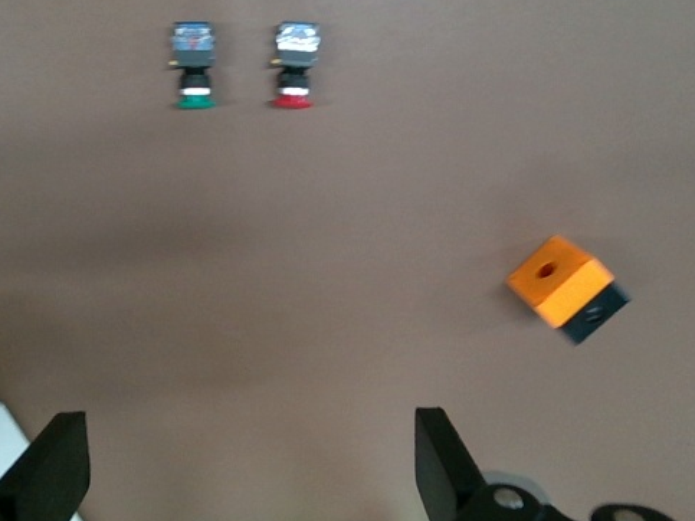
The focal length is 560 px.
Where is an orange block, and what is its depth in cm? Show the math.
Location: (561, 287)
Edges: (534, 253), (604, 323)
Apparent span = sqrt((604 - 534)^2 + (323 - 253)^2) = 99 px
Physical span: about 9.6 cm
Depth = focal length * physical span / apparent span = 560 * 9.6 / 99 = 54.3 cm
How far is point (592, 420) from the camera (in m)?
0.677
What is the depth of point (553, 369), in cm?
65.3
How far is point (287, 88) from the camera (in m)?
0.526
